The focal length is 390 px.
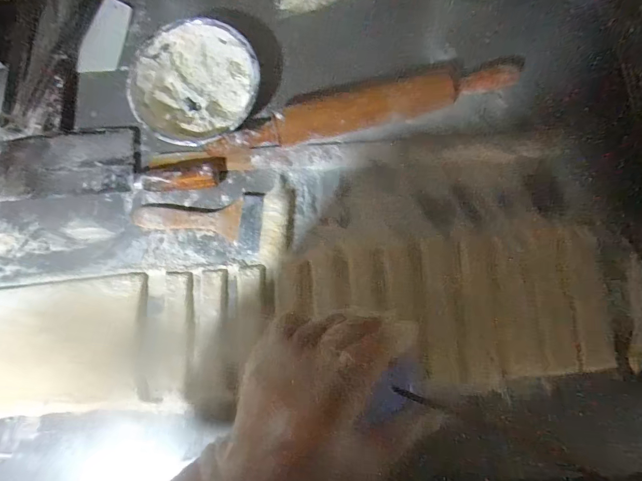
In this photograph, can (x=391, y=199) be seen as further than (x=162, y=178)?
Yes

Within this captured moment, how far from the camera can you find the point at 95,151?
47.2cm

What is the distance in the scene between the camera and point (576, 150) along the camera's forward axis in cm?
45.4

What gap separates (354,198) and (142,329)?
1.007 feet

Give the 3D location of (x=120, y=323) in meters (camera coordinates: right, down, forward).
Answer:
(-0.246, 0.101, 0.454)

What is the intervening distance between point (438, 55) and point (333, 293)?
1.128 ft

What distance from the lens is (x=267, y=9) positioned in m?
0.525

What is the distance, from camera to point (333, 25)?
539mm

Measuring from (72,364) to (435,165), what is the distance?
0.509 metres

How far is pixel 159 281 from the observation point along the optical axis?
0.460m

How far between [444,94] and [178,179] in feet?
1.087

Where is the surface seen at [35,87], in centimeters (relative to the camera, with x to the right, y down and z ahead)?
(-38.6, -20.6, 49.1)

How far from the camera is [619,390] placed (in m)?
0.366

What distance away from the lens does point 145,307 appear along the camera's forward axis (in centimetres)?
45.6

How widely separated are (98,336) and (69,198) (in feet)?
0.581

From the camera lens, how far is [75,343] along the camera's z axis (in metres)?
0.449

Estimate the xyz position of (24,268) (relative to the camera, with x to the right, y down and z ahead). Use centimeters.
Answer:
(-37.2, 3.6, 45.6)

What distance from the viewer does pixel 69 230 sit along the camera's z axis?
46.4 cm

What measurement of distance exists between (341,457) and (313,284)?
0.841 feet
